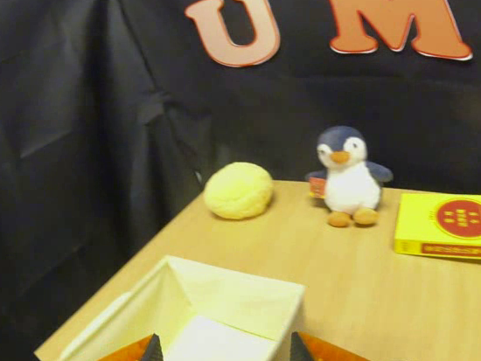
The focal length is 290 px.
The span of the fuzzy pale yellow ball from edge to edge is 17.0 cm.
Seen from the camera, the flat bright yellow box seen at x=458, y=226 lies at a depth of 39.6 cm.
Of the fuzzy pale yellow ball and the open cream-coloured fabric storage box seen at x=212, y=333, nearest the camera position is the open cream-coloured fabric storage box.
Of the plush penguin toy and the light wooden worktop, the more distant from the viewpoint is the plush penguin toy.
